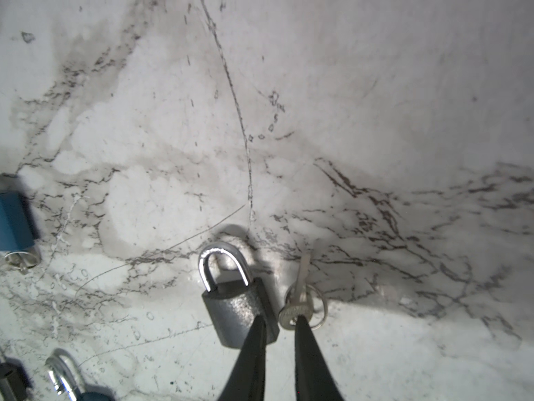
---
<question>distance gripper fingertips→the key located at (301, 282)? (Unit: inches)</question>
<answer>The Euclidean distance from the gripper fingertips to the key located at (301, 282) is 0.8 in.</answer>
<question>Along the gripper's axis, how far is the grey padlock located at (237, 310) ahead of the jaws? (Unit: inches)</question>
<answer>To be level with the grey padlock located at (237, 310), the gripper must still advance 0.4 in.</answer>
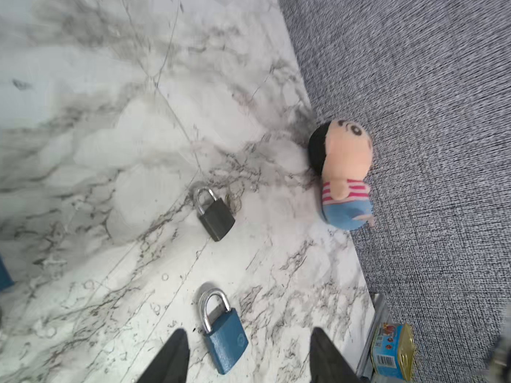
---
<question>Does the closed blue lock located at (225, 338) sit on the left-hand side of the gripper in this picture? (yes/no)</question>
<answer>yes</answer>
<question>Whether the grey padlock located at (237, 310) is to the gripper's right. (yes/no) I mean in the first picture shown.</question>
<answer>no</answer>
